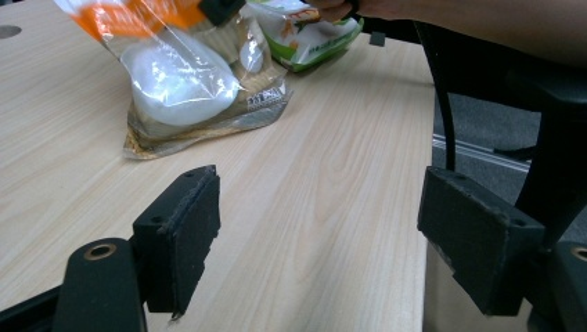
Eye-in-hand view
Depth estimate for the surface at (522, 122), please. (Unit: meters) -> About 1.479 m.
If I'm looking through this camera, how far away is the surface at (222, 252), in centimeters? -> About 17.9 cm.
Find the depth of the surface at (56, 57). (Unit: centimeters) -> Around 33.1 cm.
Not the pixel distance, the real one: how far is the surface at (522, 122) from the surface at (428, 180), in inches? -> About 69.9 in.
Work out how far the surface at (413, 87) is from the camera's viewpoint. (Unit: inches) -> Its depth is about 13.3 in.
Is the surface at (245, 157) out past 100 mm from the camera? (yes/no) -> yes
